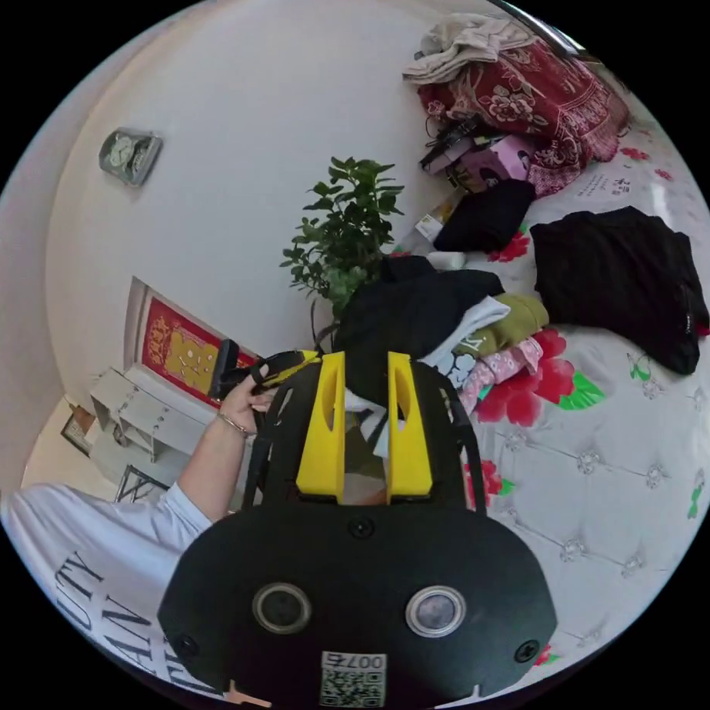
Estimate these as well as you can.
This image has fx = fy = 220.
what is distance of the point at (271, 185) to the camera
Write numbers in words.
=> eighty-two centimetres
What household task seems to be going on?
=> Sorting or folding clothes
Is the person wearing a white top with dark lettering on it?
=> Yes, the person's white top has dark lettering on it.
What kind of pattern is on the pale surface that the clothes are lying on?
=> Red flowers with green leaves
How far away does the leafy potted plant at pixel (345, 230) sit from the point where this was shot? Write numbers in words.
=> fifty-nine centimetres
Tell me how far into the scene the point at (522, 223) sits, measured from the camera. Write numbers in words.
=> forty-nine centimetres
